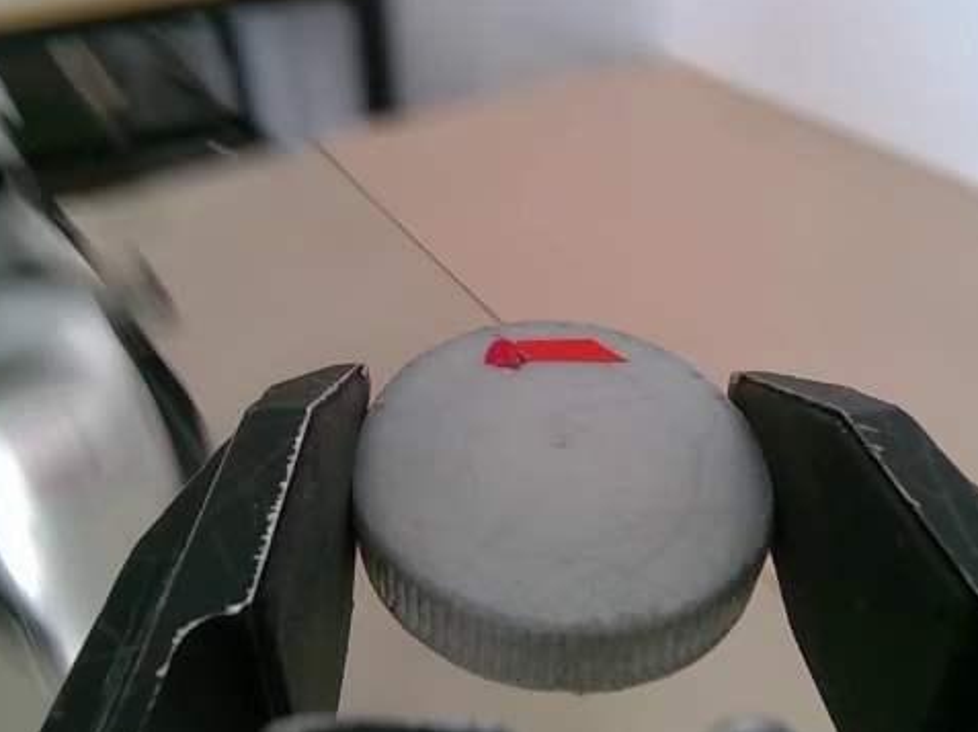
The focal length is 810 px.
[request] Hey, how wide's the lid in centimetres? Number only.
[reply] 4.3
